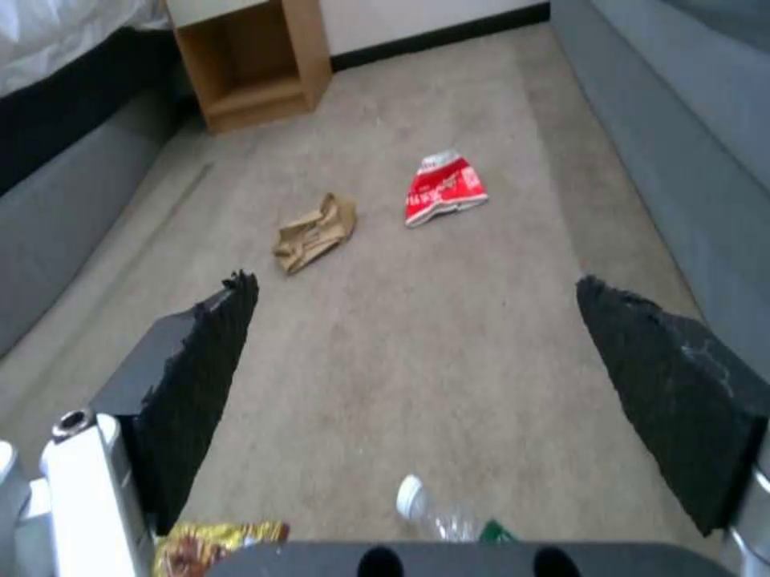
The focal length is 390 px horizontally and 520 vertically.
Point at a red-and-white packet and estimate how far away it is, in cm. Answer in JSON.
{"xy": [447, 185], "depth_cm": 78.5}
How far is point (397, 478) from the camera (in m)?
0.46
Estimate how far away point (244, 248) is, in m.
0.86
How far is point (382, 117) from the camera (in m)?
1.16
